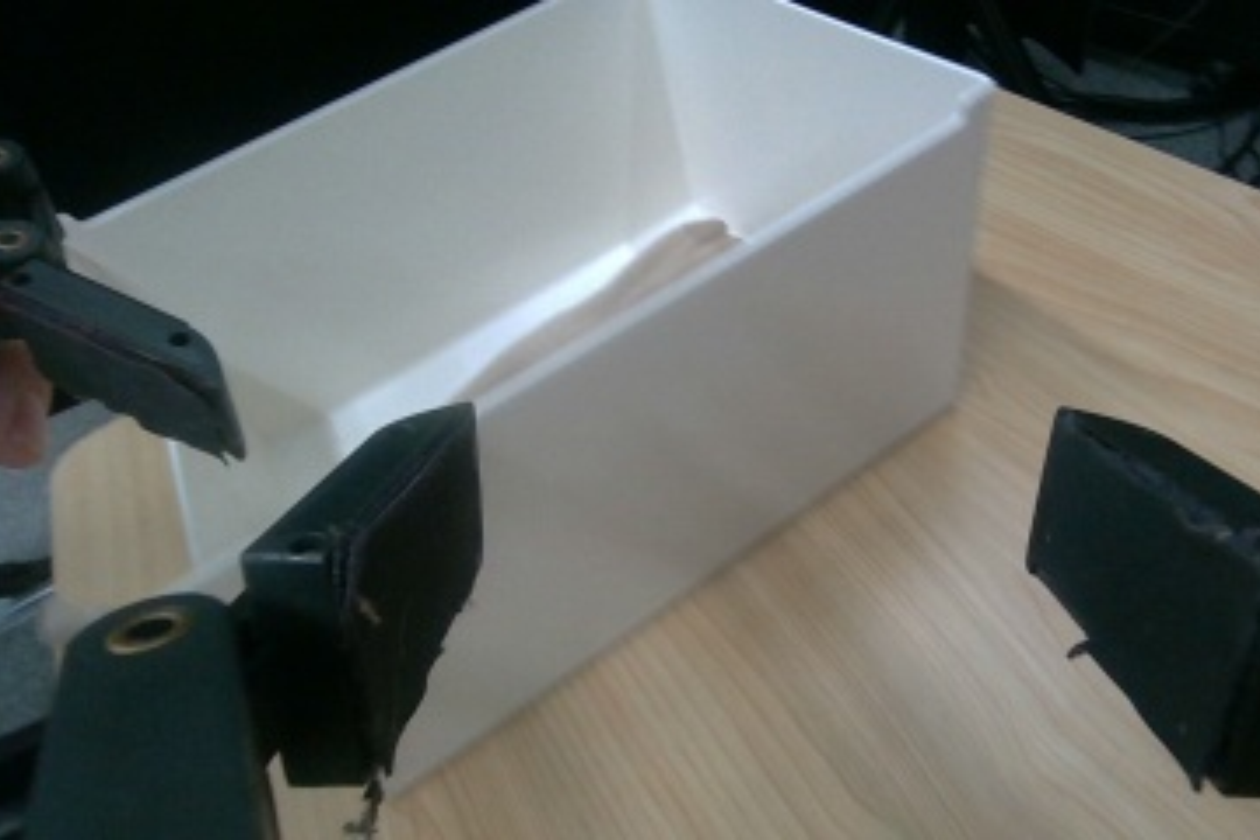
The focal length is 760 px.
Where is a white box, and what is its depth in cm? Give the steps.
Pixel: (376, 243)
Edge pixels: (461, 46), (709, 568)
Size in pixels = √((709 − 461)² + (568 − 46)²) = 578 px
True size ≈ 25.3 cm
Distance from the camera = focal length × true size / size in pixels = 760 × 25.3 / 578 = 33.3 cm
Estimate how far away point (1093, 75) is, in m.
1.44
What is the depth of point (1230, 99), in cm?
134.6
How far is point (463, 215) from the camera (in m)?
0.38
